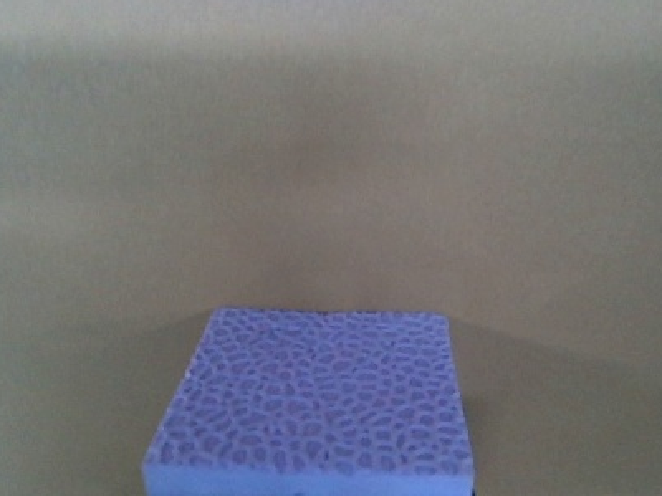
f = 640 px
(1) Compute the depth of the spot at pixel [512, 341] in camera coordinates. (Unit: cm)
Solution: 15.8
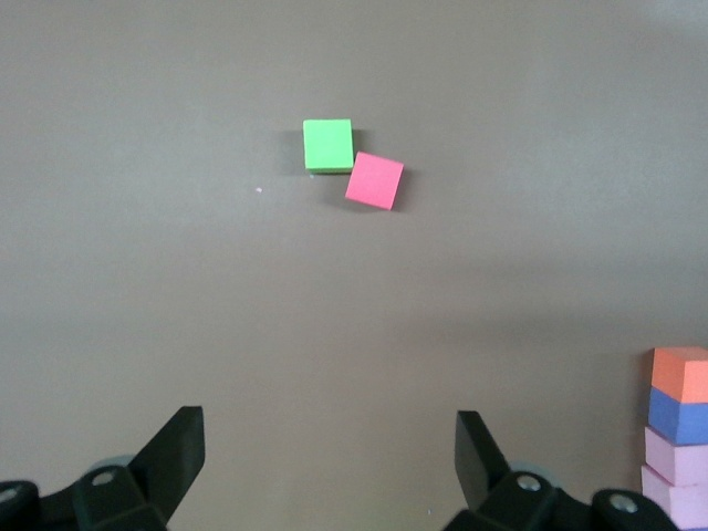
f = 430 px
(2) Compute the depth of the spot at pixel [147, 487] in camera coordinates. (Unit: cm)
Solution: 11.4
